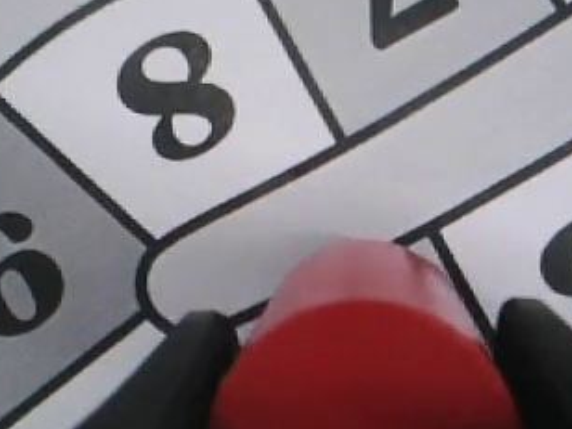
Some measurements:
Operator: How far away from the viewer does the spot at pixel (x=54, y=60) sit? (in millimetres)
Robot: Maybe 173 mm.
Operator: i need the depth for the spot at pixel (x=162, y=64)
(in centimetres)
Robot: Depth: 17 cm.
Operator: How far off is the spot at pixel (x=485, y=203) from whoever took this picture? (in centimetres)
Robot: 16 cm, roughly.
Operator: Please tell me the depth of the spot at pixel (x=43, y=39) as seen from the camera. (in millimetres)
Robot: Estimated at 174 mm.
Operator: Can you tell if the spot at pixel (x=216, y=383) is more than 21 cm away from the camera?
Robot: nope
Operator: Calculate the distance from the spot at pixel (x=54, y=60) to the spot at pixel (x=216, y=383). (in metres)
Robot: They're about 0.09 m apart.
